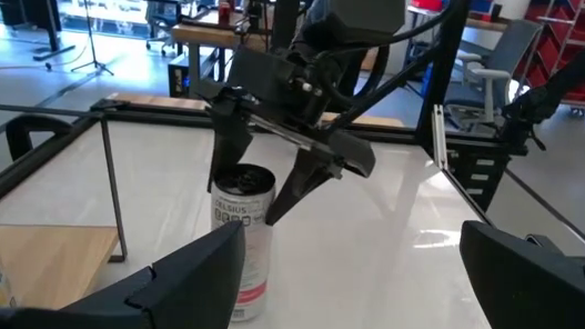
[request] How far must I translate sideways so my jaws align with the can seen at (244,182) in meters? Answer in JSON. Count right as positive.
[reply] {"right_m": -0.078}
[request] how far ahead of the gripper tips is the can seen at (244,182) along its axis
Use meters. Answer in JSON.
[reply] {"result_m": 0.199}
